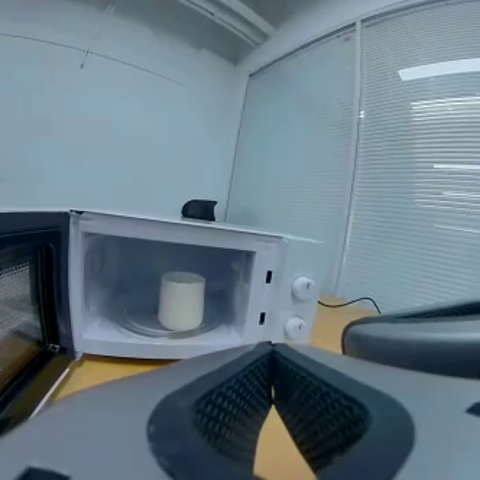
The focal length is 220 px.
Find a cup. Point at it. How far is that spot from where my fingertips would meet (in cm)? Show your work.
Where the fingertips would meet: at (286, 333), depth ≈ 11.0 cm
Cup: at (181, 300), depth ≈ 36.5 cm
Forward = object depth − fingertip depth = 36.5 − 11.0 = 25.5 cm
Right of the fingertips ≈ -16.9 cm
Down from the fingertips ≈ 6.7 cm
Distance = √(forward² + right² + down²) = √(25.5² + (-16.9)² + 6.7²) = 31.3 cm
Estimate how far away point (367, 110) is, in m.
1.03
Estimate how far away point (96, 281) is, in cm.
40.5
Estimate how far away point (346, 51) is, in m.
1.13
